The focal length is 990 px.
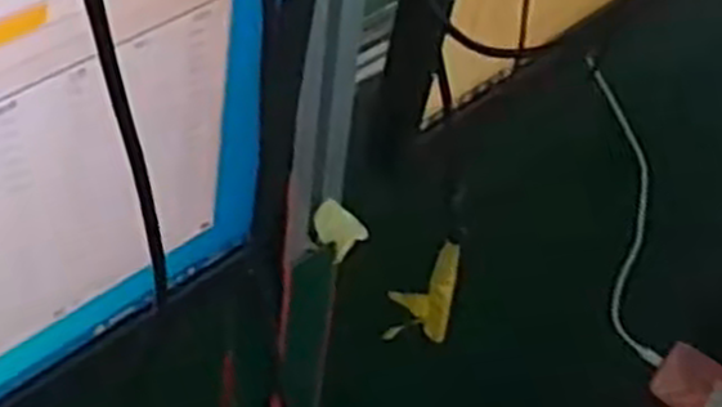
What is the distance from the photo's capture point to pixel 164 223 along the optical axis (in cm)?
43.1

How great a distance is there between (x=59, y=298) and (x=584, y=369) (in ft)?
1.89

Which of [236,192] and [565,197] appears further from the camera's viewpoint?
[565,197]

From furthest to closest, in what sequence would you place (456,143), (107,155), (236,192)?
(456,143) → (236,192) → (107,155)

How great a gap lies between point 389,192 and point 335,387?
17.7cm

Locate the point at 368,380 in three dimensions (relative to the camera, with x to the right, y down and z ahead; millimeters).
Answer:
(6, 155, 863)

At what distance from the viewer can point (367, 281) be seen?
0.89 m

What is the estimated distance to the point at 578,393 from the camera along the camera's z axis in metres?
0.86

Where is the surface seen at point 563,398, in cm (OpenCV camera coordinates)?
(16.9, 16.5, 84.9)

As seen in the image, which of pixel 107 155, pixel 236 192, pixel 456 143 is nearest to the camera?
pixel 107 155

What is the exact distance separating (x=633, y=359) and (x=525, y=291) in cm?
12.5

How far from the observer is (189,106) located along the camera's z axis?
383mm

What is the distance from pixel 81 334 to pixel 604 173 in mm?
591

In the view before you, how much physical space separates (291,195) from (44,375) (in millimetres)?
149

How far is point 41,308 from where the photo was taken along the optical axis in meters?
0.40

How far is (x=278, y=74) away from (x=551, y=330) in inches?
19.63

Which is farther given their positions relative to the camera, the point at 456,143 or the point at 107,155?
the point at 456,143

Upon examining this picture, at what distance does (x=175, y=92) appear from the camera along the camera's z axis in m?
0.37

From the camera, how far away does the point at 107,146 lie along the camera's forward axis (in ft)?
1.18

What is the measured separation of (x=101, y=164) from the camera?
36.2cm

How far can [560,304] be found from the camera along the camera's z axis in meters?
0.87

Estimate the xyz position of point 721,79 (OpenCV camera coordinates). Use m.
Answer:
(0.340, -0.117, 0.989)

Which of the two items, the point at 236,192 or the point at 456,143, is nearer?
the point at 236,192
